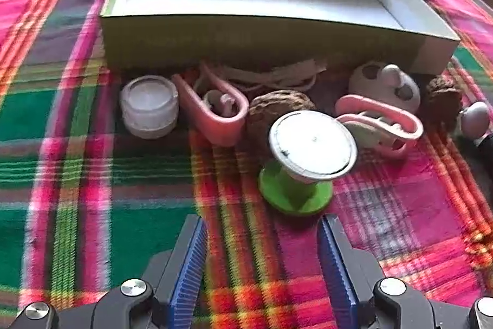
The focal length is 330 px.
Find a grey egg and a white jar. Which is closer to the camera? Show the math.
Grey egg: pixel (474, 120), depth ≈ 17.9 cm
White jar: pixel (149, 106), depth ≈ 14.4 cm
Comparison: 14.4 < 17.9
Closer: white jar
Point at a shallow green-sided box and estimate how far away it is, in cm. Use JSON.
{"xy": [262, 30], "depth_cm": 17.5}
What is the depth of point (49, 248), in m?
0.109
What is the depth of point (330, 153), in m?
0.123
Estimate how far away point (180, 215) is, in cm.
13.0
